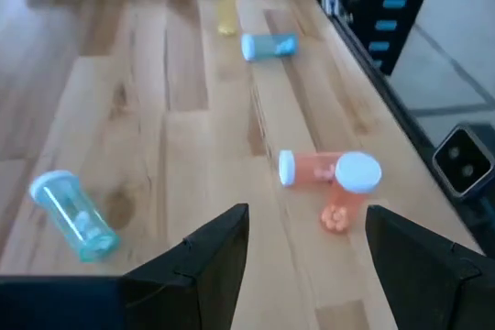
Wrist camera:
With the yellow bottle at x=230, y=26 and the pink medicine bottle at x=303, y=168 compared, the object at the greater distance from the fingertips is the yellow bottle.
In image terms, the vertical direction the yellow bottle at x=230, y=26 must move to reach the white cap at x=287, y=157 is down.
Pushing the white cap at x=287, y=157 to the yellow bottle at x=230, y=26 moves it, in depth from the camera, farther
